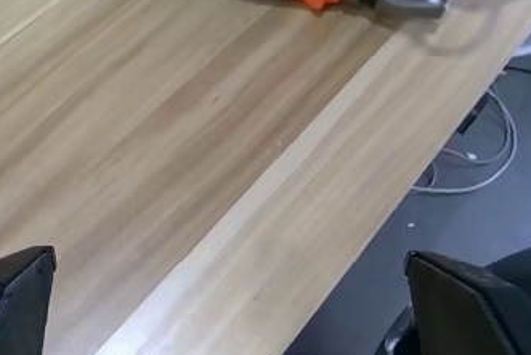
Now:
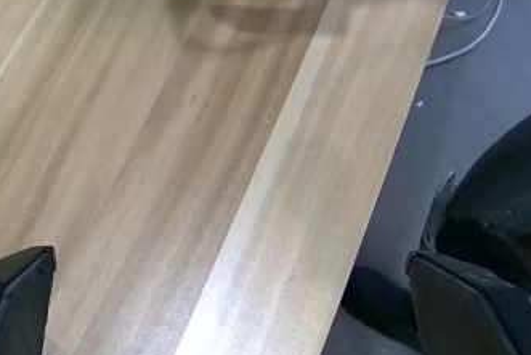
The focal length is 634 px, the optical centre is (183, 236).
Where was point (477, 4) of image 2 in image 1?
[489, 151]
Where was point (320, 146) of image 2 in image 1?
[322, 184]
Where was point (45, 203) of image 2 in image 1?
[35, 147]
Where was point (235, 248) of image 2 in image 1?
[208, 250]
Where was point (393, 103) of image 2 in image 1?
[404, 168]
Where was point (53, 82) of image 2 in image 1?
[84, 41]
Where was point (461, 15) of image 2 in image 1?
[472, 157]
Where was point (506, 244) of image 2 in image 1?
out of view
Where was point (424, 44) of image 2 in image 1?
[448, 125]
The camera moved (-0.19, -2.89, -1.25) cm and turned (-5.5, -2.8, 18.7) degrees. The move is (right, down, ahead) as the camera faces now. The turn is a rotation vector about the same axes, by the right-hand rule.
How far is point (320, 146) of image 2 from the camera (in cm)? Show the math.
In image 1: (322, 184)
Lens distortion: small
Without the rotation = (322, 184) rotated by (5.5, 2.8, -18.7) degrees = (322, 74)
Parallax in y = 74 − 146 = -72 px
Pixels from centre = 74 − 236 = -162 px
Depth = (focal length × move down − pixels from centre × move ahead) / parallax = (634 × (-2.89) − (-162) × (-1.25)) / (-72) = (-1832.26 − 202.5) / (-72) = -2034.76 / (-72) = 28.3 cm
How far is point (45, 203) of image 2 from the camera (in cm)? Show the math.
In image 1: (35, 147)
Lens distortion: small
Without the rotation = (35, 147) rotated by (5.5, 2.8, -18.7) degrees = (34, 134)
Parallax in y = 134 − 203 = -69 px
Pixels from centre = 134 − 236 = -102 px
Depth = (focal length × move down − pixels from centre × move ahead) / parallax = (634 × (-2.89) − (-102) × (-1.25)) / (-69) = (-1832.26 − 127.5) / (-69) = -1959.76 / (-69) = 28.4 cm
